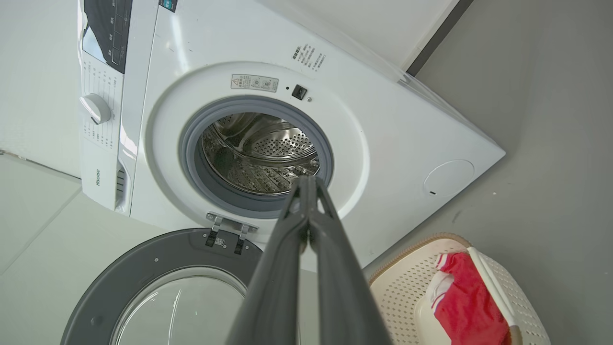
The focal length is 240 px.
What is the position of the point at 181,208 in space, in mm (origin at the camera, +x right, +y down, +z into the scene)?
(-314, 100, 606)

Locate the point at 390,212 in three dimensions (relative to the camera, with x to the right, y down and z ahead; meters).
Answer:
(0.220, 0.111, 0.605)

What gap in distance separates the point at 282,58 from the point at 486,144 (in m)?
0.442

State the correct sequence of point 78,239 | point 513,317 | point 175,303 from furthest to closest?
point 78,239 → point 175,303 → point 513,317

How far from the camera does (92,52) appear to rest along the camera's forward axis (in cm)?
38.3

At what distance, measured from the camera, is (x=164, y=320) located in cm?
48.9

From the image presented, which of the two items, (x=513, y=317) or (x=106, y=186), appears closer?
(x=513, y=317)

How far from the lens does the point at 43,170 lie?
1198mm

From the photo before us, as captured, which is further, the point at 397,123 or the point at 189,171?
the point at 189,171

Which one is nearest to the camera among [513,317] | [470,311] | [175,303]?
[513,317]

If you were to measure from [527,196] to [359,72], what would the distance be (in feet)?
1.383

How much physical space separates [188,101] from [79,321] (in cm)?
47.2

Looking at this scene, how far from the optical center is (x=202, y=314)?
518mm

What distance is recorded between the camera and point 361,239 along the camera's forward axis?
26.41 inches

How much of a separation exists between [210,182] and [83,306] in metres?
0.346

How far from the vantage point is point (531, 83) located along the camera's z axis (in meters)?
0.527

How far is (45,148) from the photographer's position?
45.90 inches

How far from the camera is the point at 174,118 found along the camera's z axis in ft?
1.501

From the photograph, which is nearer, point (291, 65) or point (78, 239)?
point (291, 65)

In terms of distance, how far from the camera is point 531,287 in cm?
39.9

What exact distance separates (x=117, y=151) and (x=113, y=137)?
34 millimetres

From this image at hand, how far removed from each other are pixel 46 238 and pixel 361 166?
1320mm

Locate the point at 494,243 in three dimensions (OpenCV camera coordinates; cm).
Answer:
(40.0, 15.5, 48.3)
